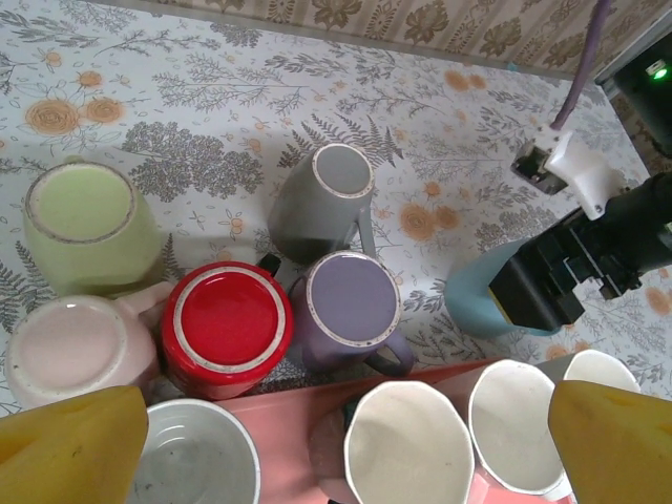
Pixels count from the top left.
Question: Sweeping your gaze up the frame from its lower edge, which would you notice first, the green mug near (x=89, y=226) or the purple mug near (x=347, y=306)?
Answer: The purple mug.

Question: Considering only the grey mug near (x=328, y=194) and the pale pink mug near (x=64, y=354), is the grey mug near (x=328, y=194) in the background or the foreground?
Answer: The background.

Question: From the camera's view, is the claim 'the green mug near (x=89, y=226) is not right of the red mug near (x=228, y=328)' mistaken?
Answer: No.

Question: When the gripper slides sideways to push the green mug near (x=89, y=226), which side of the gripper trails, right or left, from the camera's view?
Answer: Right.

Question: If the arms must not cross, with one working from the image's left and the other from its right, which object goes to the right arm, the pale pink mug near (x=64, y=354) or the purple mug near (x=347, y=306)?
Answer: The purple mug.

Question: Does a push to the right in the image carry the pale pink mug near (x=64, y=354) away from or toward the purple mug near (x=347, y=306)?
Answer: Toward.

